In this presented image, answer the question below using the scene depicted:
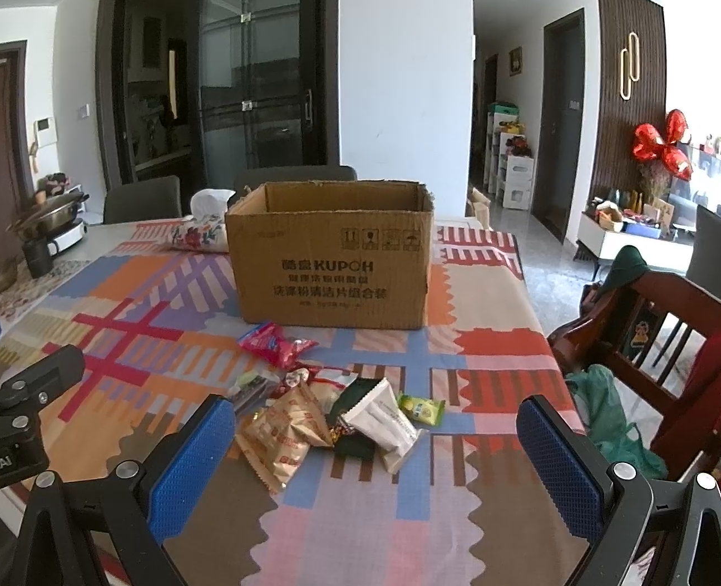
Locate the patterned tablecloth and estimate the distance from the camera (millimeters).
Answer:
(483, 356), 364 millimeters

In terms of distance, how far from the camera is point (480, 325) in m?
0.41

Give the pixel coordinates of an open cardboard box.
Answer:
[332,267]

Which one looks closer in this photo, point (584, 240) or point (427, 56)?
point (427, 56)

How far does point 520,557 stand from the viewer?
16.9cm

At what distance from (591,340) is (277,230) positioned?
1.759ft

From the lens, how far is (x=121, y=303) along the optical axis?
1.600ft

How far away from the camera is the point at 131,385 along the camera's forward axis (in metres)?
0.33

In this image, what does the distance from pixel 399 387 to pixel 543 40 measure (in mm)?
3748

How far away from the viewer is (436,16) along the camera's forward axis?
110.9cm

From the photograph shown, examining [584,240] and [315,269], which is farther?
[584,240]

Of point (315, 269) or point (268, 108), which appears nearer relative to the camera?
point (315, 269)

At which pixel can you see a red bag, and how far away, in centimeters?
(273, 344), 35.8 centimeters

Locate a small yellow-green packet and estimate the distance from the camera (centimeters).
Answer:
(421, 408), 29.2 centimeters

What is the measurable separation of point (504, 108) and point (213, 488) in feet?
14.60

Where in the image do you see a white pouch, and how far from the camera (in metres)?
(378,418), 0.256 metres

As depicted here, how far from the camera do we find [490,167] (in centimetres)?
381.7

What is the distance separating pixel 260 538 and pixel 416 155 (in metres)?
1.53

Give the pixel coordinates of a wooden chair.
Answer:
(677,344)

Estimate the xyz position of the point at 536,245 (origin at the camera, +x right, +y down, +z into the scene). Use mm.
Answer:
(1456, -401, 2575)

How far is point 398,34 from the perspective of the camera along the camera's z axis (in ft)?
3.86

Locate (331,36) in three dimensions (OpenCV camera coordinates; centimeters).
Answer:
(-14.4, -113.2, 120.4)

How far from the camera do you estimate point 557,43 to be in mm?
2261
